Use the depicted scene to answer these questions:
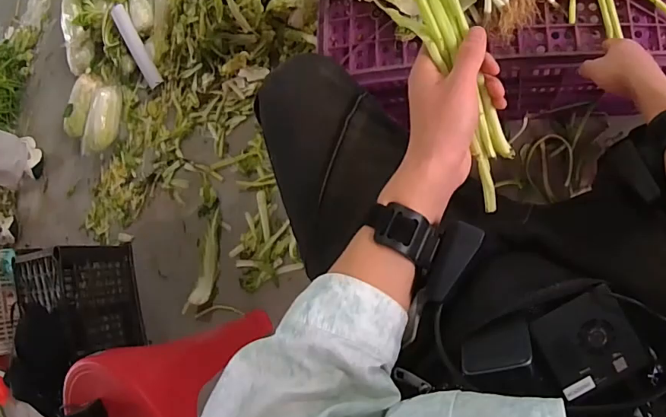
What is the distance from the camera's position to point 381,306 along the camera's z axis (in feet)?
1.199

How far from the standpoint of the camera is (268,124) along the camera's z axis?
56.3 cm

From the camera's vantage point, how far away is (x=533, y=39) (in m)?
0.576

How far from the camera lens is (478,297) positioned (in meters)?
0.375

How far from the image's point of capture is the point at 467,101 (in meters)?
0.370

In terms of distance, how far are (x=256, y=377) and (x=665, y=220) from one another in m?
0.382

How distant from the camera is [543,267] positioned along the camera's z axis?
376mm

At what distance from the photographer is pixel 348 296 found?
14.29 inches

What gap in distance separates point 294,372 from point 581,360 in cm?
22.5

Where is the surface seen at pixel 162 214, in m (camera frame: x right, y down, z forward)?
(-0.505, 0.017, 1.298)

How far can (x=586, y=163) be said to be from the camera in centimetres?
86.7

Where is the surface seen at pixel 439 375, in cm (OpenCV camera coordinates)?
(7.9, 13.4, 35.2)

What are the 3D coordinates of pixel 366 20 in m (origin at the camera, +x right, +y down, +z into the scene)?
(0.036, -0.281, 0.673)

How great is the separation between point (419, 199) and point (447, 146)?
0.049 meters

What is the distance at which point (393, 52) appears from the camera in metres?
0.652

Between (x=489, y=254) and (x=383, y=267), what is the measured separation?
0.104 meters

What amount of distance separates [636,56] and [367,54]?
383 millimetres
